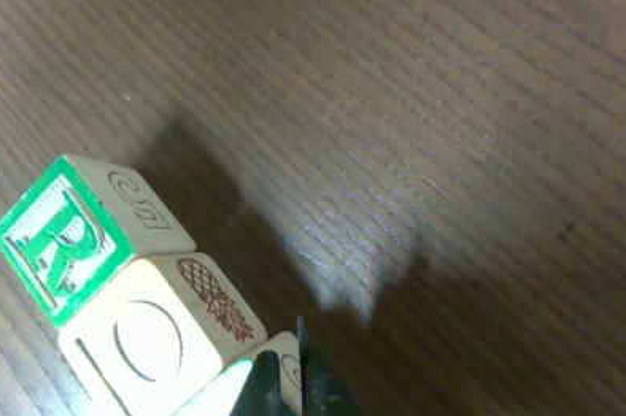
From where the picture was taken, the cube @ (89, 221) is about 11.3 cm away.
For the cube @ (89, 221), the width is 3.8 cm.
